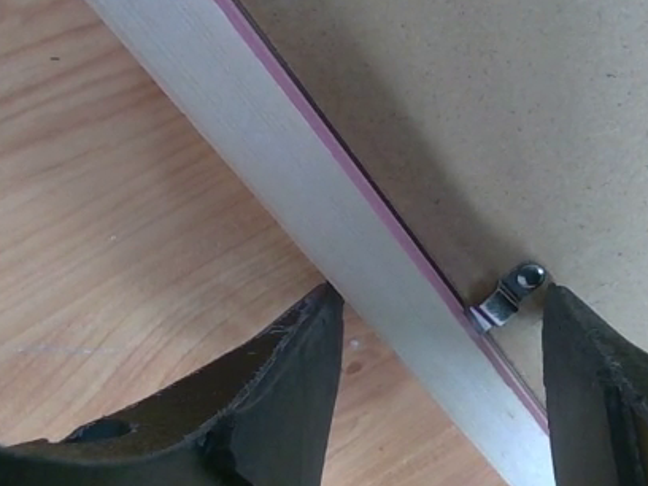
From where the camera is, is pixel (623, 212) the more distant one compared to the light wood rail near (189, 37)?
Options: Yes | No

Yes

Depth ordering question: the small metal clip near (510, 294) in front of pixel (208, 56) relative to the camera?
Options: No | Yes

No

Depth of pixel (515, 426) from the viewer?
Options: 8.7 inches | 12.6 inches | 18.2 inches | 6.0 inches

6.0 inches

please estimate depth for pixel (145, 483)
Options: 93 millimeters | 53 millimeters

53 millimeters

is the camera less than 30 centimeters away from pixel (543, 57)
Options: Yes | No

Yes

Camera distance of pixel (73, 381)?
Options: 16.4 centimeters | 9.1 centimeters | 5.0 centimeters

16.4 centimeters

